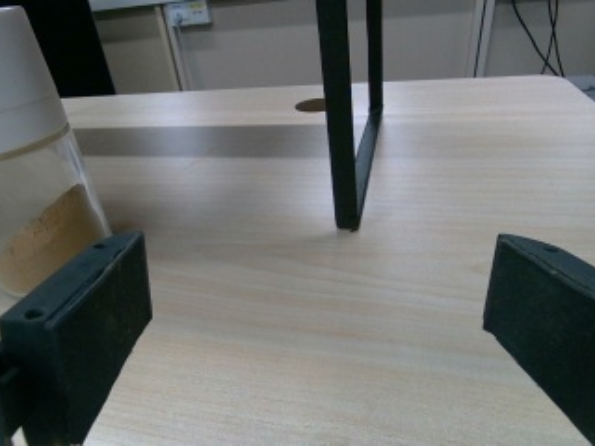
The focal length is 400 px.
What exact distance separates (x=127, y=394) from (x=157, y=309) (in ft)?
0.158

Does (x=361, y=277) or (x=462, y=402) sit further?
(x=361, y=277)

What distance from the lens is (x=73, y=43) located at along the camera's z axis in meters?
1.195

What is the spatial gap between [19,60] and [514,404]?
240mm

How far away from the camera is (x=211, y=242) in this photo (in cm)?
24.5

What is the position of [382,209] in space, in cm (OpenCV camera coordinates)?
(5.4, -0.9, 26.4)

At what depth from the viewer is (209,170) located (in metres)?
0.338

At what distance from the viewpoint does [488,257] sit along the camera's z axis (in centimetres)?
21.6

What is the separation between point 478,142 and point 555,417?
0.840ft

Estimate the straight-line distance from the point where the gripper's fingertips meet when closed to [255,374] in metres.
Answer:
0.076

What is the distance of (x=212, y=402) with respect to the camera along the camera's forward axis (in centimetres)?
15.3

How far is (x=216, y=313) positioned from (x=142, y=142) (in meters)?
0.279

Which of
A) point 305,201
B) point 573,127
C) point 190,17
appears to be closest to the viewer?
point 305,201

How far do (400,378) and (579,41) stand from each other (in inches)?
59.68

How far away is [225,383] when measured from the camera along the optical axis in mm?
160

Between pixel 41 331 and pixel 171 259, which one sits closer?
pixel 41 331

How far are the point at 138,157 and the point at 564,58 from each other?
1.434 meters

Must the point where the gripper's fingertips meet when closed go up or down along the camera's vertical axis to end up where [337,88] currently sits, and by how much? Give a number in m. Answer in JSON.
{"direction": "up", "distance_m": 0.072}

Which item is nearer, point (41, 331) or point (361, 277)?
point (41, 331)

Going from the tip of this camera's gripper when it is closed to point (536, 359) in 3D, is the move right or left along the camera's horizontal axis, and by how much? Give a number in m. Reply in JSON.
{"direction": "right", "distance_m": 0.044}

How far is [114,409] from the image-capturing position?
152 millimetres

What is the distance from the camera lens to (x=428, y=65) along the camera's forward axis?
135.9 centimetres

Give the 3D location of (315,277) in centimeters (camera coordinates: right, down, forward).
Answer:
(0.9, 2.9, 21.1)

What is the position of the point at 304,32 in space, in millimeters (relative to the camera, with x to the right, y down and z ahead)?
(22, -667, 1415)

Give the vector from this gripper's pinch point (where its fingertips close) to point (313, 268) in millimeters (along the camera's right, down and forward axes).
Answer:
(5, 16, 105)

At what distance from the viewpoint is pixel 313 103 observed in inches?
18.92

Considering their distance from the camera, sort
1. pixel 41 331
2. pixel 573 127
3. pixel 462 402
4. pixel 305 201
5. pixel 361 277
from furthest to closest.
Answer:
pixel 573 127 → pixel 305 201 → pixel 361 277 → pixel 462 402 → pixel 41 331
